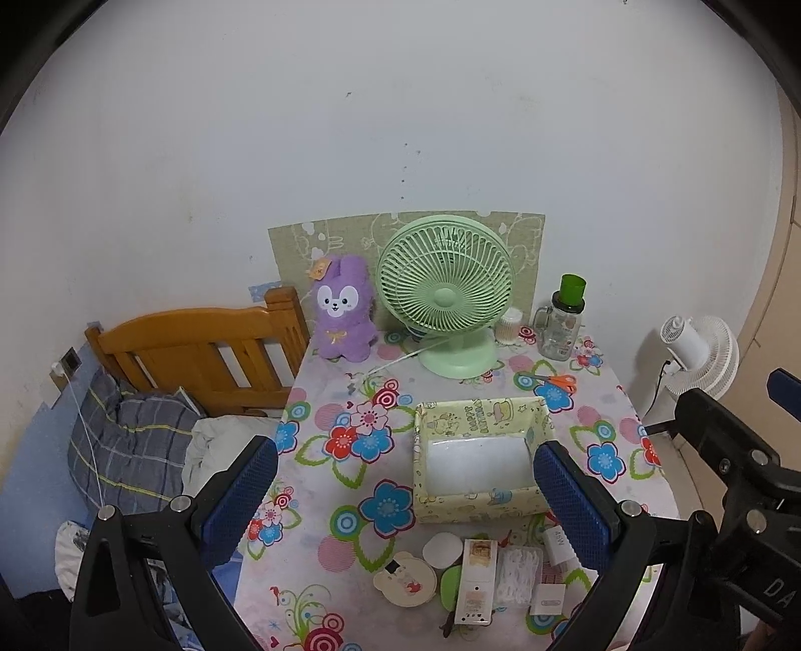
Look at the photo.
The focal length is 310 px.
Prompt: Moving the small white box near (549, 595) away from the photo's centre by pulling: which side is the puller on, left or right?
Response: right

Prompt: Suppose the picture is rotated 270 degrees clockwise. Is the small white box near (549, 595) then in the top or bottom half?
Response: top

